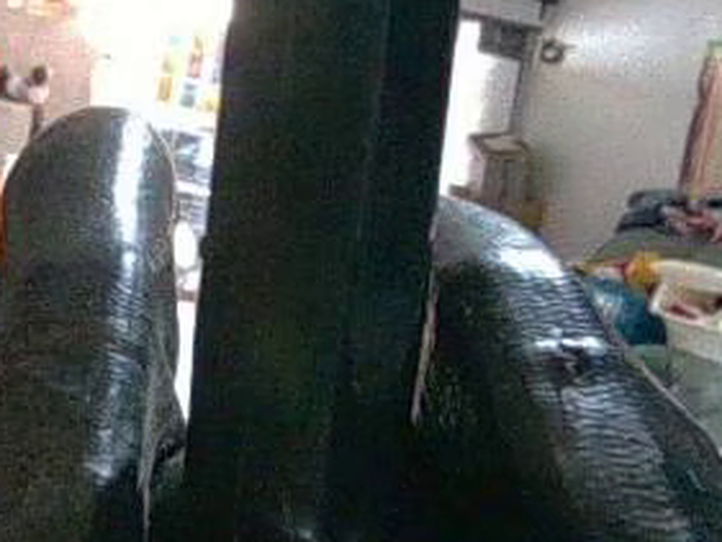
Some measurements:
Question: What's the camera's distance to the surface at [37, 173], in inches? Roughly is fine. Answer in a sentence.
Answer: Relative to the camera, the surface at [37, 173] sits at a depth of 3 in.

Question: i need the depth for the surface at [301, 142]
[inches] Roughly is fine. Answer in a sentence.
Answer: Measured from the camera, the surface at [301, 142] is 3 in away.

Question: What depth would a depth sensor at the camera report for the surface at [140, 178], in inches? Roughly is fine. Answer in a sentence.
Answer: The photo places the surface at [140, 178] at a depth of 3 in.

